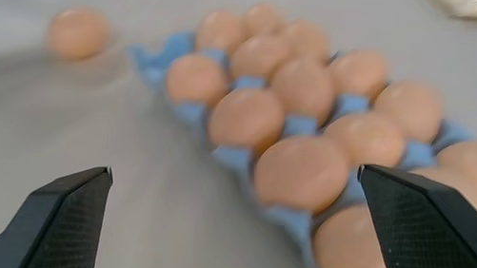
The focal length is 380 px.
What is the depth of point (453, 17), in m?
0.450
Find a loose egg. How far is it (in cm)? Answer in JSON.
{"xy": [78, 32], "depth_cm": 30.1}
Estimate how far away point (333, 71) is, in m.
0.261
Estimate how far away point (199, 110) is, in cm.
22.4
